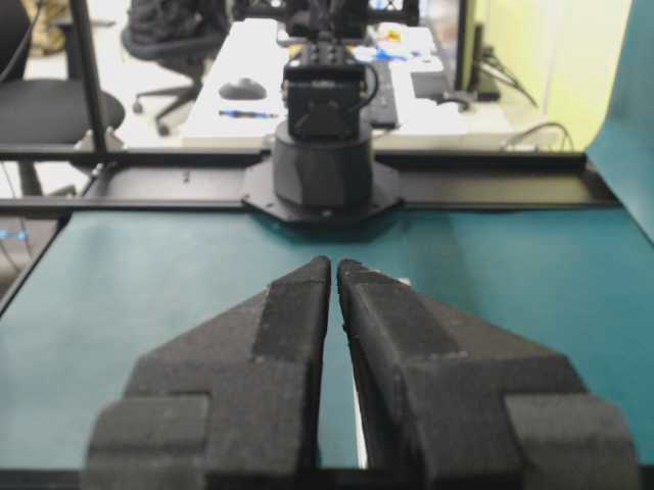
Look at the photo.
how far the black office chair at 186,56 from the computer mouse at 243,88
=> 188.0 cm
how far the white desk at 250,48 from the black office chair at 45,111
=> 77.4 cm
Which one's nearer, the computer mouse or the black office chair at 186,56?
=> The computer mouse
